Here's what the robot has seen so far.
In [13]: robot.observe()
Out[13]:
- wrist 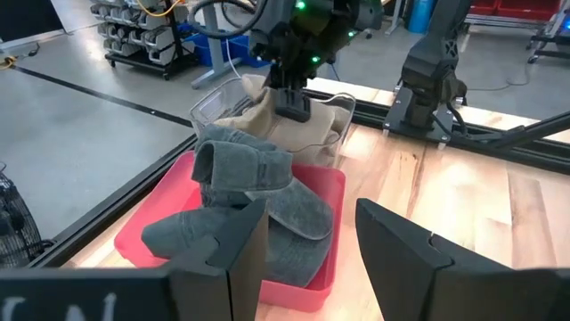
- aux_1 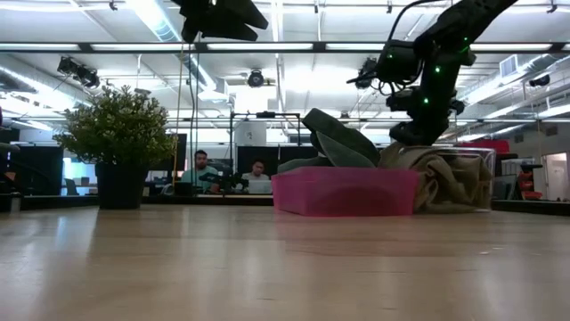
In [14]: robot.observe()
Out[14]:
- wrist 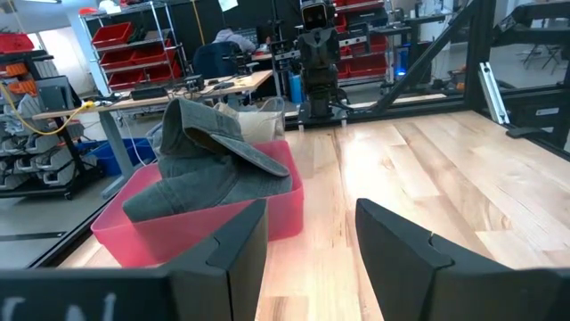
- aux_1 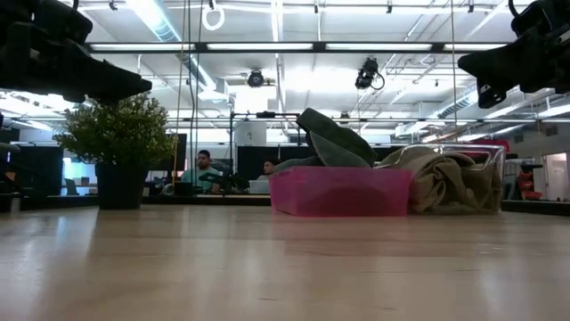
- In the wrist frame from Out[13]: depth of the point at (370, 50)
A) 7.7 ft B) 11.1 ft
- B
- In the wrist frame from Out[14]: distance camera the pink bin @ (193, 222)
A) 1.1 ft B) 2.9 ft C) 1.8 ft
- A
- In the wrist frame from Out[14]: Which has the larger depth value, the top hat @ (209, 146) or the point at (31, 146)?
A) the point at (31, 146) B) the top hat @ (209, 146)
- A
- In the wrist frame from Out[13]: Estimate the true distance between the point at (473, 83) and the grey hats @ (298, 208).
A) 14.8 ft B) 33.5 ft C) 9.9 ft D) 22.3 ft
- C
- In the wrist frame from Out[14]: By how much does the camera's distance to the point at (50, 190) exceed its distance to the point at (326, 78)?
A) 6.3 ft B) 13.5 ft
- A
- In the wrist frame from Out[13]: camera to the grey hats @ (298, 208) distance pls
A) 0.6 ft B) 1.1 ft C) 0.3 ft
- B
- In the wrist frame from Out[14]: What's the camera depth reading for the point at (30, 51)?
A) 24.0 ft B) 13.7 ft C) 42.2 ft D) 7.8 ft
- D
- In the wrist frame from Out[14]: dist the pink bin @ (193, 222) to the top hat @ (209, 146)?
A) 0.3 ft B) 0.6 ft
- A
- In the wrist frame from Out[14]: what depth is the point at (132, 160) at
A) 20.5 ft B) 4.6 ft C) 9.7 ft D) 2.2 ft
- C
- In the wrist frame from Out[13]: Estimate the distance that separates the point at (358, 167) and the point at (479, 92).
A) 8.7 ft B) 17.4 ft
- A
